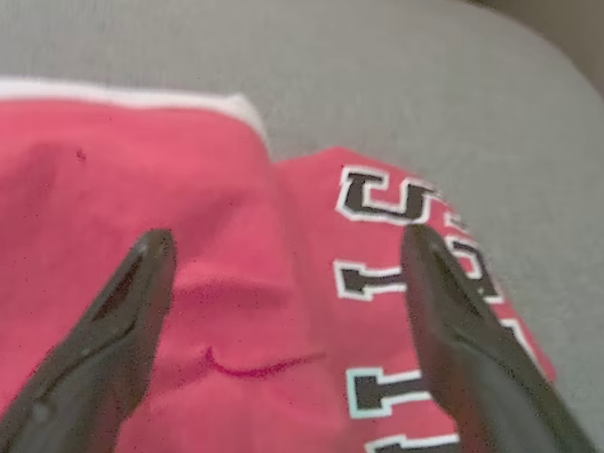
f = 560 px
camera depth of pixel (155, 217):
11.9 cm
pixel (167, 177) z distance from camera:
12.1 cm
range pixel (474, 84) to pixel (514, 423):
25.1 cm
